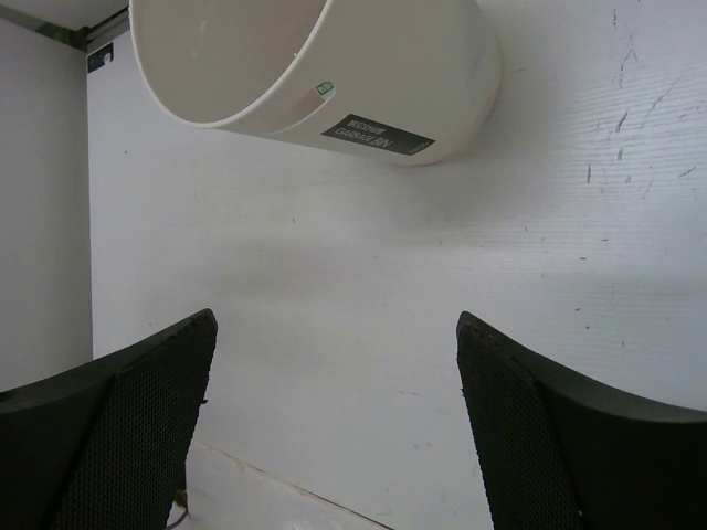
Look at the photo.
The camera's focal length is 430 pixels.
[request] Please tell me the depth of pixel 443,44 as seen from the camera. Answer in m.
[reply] Roughly 0.29 m from the viewpoint.
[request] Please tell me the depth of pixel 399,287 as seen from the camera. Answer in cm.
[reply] 46 cm, roughly.
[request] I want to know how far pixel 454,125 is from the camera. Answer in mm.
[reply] Roughly 363 mm from the viewpoint.
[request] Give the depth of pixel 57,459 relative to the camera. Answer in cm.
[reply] It's about 7 cm away.
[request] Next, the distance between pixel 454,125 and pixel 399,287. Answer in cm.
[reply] Estimated: 17 cm.
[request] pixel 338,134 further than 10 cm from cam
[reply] Yes.
